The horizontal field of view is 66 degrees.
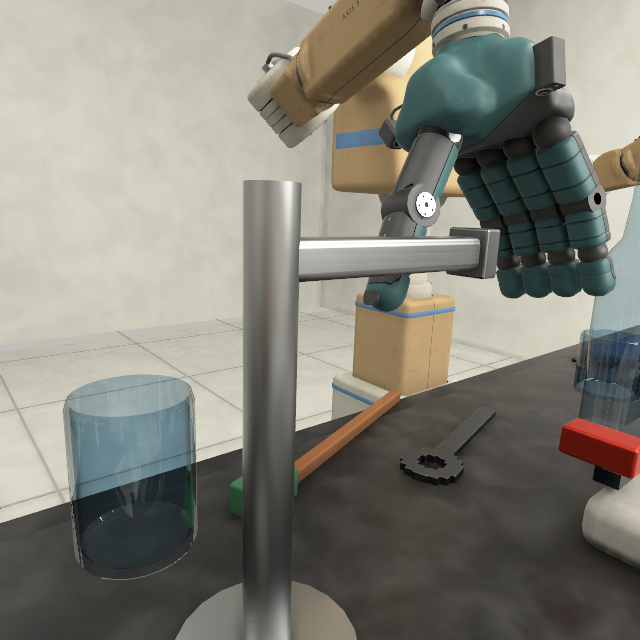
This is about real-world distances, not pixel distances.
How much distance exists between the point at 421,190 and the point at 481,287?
4090 mm

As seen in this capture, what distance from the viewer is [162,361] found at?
3.636 m

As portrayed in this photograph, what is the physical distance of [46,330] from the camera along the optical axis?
4.101 m

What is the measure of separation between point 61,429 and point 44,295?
198.8 cm

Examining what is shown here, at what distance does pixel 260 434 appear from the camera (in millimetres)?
246

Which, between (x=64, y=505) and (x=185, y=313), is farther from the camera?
(x=185, y=313)

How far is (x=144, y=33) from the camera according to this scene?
4.150m

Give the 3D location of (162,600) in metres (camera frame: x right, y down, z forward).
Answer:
(-0.109, 0.195, 0.339)

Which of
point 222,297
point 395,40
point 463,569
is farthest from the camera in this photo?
point 222,297

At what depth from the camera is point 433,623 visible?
1.076 feet

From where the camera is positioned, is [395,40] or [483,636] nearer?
[483,636]

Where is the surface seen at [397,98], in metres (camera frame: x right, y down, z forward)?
(0.155, -0.442, 0.975)

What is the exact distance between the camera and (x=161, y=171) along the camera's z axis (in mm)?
4456

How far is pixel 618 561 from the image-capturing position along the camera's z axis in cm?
39.4

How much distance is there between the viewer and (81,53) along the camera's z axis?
3.887 meters

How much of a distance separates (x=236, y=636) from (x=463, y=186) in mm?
400

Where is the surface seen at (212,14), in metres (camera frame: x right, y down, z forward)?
(-0.987, -2.804, 4.482)

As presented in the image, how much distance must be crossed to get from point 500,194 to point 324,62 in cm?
24.2

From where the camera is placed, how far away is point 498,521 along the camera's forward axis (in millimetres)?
441

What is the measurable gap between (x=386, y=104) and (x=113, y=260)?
388.8 cm

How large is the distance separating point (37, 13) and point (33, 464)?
11.199 feet

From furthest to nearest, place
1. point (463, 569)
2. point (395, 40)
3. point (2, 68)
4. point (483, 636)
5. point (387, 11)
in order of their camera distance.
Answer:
point (2, 68)
point (395, 40)
point (387, 11)
point (463, 569)
point (483, 636)

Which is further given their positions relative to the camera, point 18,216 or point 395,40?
point 18,216
